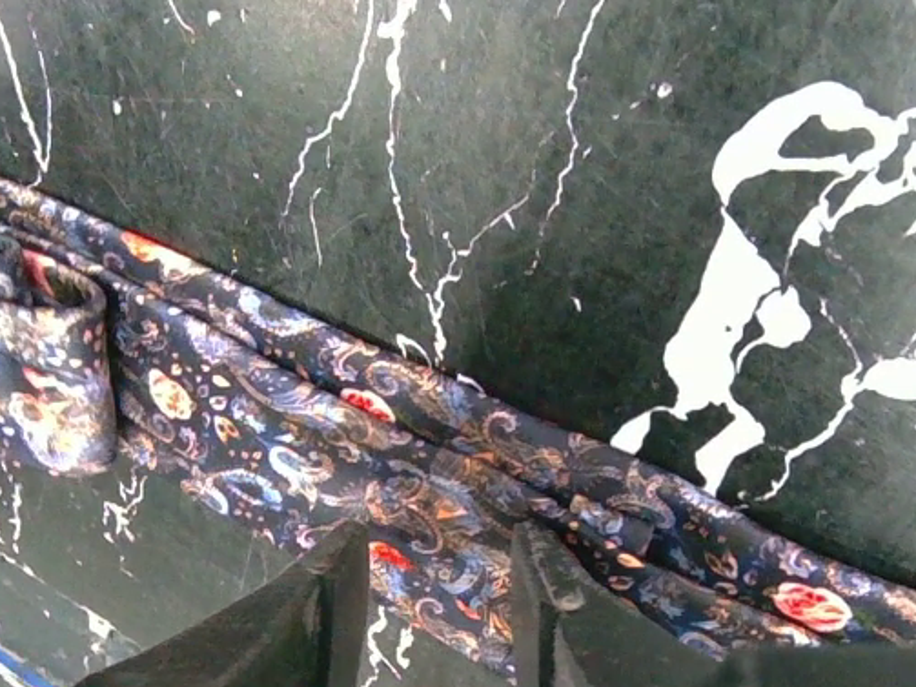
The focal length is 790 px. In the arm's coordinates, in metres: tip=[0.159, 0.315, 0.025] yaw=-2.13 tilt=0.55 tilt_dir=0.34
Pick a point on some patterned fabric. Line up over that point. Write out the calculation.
Patterned fabric: pixel (22, 336)
Spot straight below the gripper: (443, 528)
Error right in the picture ≈ -0.083 m
Error up in the picture ≈ 0.032 m
Picture right, in the arm's axes = (cos(yaw), sin(yaw)) = (cos(-2.13), sin(-2.13)) = (-0.531, -0.848)
Picture up, in the arm's axes = (-sin(yaw), cos(yaw)) = (0.848, -0.531)
Move = error right * picture right + error up * picture up = -0.083 * (-0.531, -0.848) + 0.032 * (0.848, -0.531) = (0.071, 0.053) m
New position = tip + move = (0.159, 0.315) + (0.071, 0.053) = (0.230, 0.368) m
Distance to move = sqrt(0.071^2 + 0.053^2) = 0.089 m
Lined up before moving (within 0.02 m)? 0.089 >= 0.02, so no
